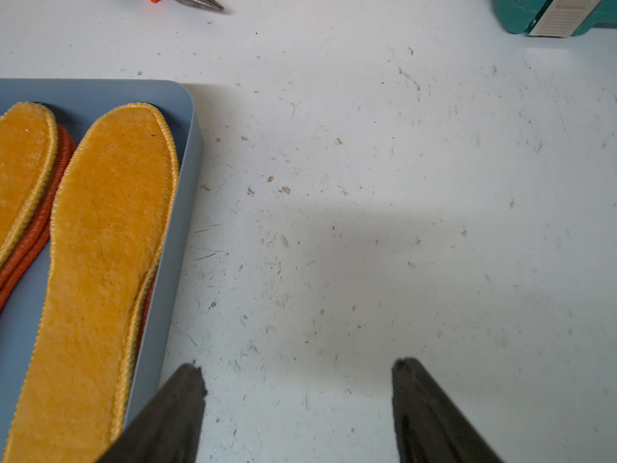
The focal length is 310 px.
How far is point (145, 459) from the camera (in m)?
0.07
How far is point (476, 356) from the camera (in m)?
0.18
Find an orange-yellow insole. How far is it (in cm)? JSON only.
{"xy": [118, 183], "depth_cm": 20.6}
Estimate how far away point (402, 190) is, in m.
0.23
